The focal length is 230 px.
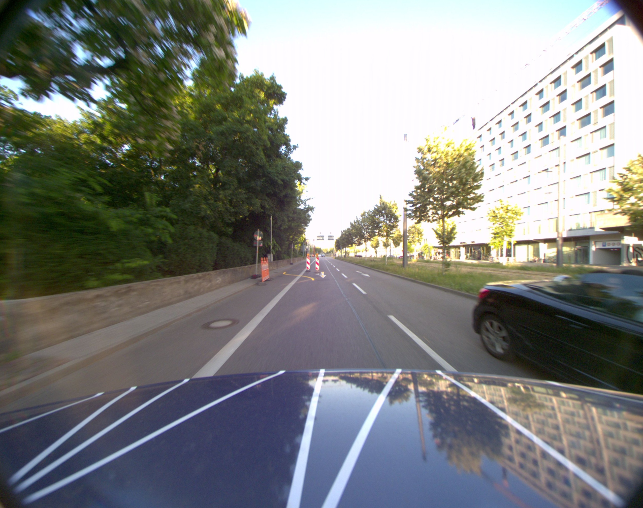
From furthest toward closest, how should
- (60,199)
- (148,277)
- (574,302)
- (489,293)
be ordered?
(148,277) → (60,199) → (489,293) → (574,302)

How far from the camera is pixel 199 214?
10529mm

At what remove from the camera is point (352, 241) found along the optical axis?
41.8 metres

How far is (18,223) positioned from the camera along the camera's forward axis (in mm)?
4125

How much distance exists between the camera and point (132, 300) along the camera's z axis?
5189 mm

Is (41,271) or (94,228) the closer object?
(41,271)

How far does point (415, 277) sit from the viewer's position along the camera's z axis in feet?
37.2

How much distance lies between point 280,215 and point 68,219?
12368 mm

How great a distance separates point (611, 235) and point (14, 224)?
5299 centimetres

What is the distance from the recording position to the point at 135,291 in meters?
5.26

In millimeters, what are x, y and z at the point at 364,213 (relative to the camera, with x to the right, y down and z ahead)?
(5658, -5827, 30780)

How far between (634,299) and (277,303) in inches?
281

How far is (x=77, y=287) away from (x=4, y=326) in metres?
2.09

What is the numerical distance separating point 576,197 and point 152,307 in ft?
170

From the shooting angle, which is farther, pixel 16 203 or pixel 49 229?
pixel 49 229

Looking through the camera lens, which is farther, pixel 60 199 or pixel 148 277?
pixel 148 277

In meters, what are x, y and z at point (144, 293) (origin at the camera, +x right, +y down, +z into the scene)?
(-4.38, 0.89, 5.53)

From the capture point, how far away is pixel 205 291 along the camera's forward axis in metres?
8.47

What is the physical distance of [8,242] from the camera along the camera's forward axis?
13.5 feet

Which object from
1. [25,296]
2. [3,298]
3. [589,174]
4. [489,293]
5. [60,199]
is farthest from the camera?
[589,174]

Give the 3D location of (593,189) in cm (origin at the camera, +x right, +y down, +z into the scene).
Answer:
(3761, -931, 3142)

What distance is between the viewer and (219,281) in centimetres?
965

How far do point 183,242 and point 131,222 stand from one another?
2899 millimetres
